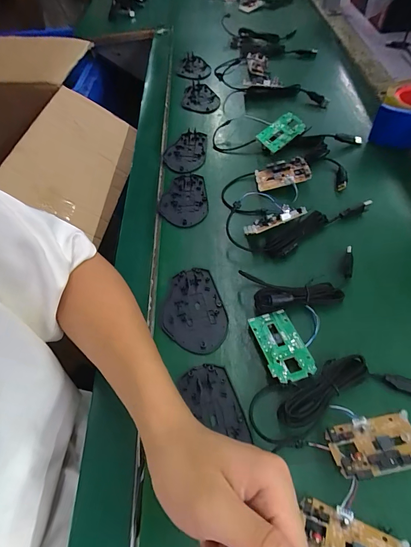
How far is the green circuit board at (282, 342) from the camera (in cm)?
33.1
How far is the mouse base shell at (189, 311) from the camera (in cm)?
37.4
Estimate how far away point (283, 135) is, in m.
0.517
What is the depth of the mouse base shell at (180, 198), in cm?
48.2
